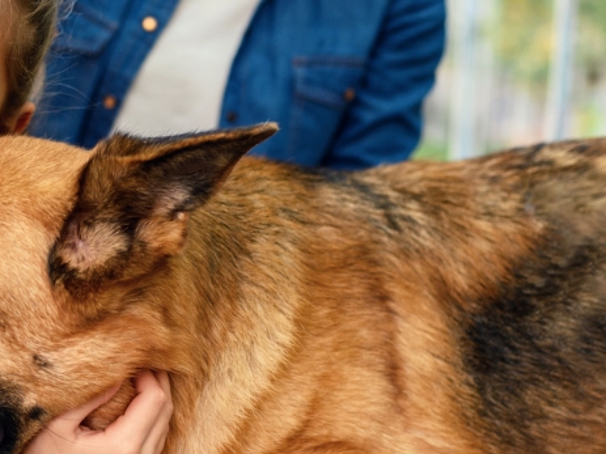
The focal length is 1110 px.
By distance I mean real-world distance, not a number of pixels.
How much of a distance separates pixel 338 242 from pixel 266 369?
0.34 metres

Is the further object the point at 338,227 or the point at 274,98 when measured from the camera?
the point at 274,98

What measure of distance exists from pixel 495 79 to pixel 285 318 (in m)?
7.52

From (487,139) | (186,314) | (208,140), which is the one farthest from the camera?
(487,139)

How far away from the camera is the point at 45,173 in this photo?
203 centimetres

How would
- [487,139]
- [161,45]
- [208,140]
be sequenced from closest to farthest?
[208,140], [161,45], [487,139]

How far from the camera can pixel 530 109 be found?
9537 mm

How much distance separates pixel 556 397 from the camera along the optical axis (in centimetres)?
241

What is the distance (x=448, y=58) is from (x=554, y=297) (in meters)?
6.69

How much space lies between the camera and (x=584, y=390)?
7.91 ft

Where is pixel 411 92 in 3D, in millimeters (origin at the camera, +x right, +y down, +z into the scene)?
(336, -422, 3529)

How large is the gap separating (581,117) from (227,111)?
5.42 metres

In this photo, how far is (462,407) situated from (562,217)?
19.9 inches

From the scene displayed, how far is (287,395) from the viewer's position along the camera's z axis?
2.23 m

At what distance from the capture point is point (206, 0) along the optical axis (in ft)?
10.9

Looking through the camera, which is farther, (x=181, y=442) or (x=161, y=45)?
(x=161, y=45)

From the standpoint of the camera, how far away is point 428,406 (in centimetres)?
231

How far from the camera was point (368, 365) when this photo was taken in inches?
89.9

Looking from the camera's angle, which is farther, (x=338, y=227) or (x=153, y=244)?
(x=338, y=227)

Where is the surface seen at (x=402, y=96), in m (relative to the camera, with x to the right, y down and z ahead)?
(0.31, -0.41, 3.52)

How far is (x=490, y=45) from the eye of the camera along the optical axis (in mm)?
8879

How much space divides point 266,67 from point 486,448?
145cm

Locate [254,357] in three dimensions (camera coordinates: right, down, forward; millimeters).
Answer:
(-97, 261, 2217)
